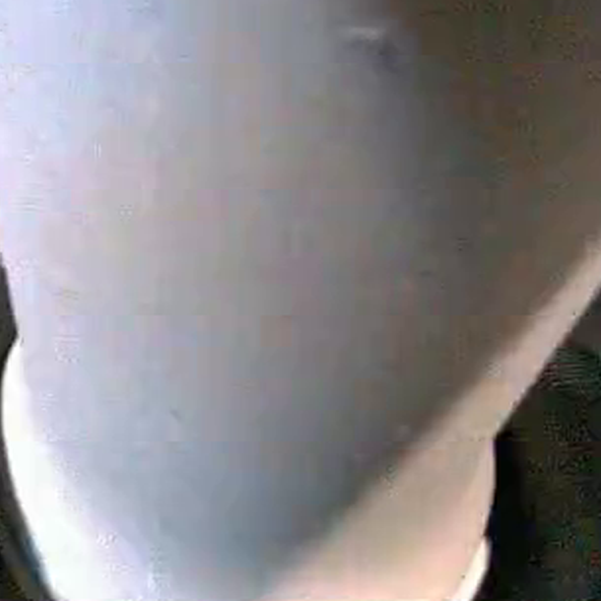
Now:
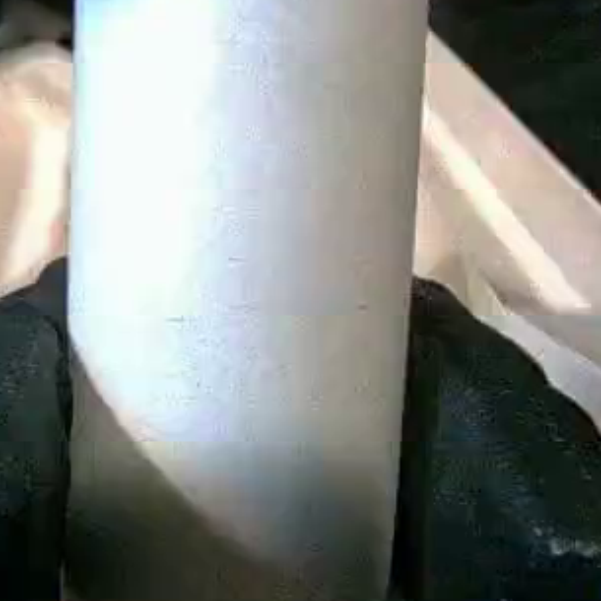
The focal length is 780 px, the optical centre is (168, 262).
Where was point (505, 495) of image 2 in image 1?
on the gripper
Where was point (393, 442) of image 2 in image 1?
moved
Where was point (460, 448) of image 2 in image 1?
on the gripper
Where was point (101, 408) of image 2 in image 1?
moved
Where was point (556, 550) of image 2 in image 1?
on the gripper
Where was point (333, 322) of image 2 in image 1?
moved
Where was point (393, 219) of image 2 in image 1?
moved
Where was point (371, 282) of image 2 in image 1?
moved
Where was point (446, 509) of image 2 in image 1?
on the gripper
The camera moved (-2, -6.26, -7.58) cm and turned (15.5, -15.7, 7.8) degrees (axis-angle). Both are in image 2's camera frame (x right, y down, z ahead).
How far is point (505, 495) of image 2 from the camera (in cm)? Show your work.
Match in image 1: it moves with the camera, so can't triangulate
Depth by eye ≈ 6.9 cm
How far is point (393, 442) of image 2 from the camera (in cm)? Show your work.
Match in image 1: it moved, so can't triangulate
Depth by eye ≈ 8.5 cm
